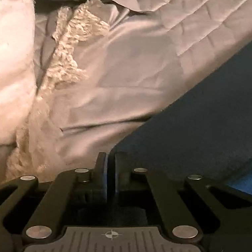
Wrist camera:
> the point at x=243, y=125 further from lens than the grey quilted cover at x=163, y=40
no
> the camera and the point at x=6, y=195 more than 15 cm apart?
no
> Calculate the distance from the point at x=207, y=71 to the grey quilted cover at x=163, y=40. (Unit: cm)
6.2
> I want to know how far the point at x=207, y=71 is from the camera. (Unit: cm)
21.7
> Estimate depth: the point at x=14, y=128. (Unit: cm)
20.8
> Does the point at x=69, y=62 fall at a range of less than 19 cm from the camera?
no
